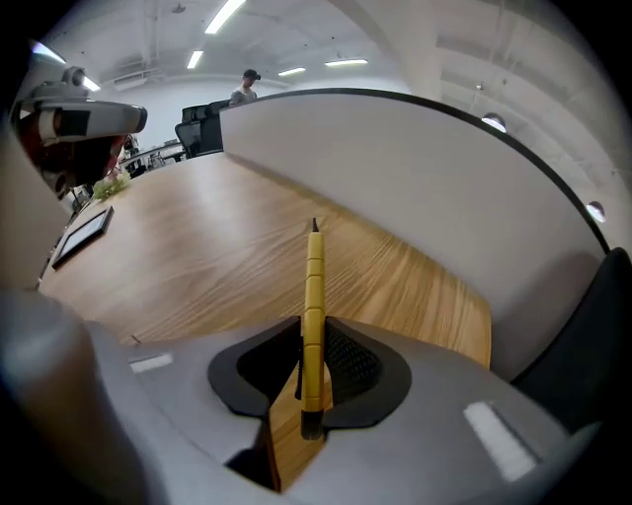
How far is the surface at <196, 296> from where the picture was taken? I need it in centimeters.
14.9

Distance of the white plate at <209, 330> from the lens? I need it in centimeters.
Not found.

